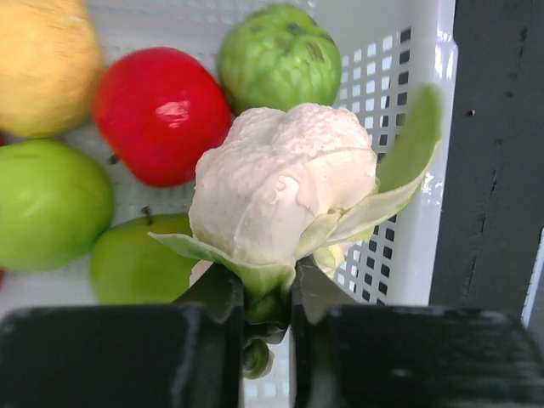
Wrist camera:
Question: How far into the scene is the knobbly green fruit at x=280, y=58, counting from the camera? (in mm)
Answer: The knobbly green fruit at x=280, y=58 sits about 174 millimeters away.

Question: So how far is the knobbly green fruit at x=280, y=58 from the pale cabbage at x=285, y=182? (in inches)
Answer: roughly 4.3 inches

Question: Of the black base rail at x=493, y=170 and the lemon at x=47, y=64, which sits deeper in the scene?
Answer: I think the black base rail.

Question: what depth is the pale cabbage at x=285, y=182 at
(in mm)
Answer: It's about 91 millimeters away.

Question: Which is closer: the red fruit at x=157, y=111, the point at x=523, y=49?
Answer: The red fruit at x=157, y=111.

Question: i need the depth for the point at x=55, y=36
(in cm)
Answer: About 16.4 centimeters from the camera.

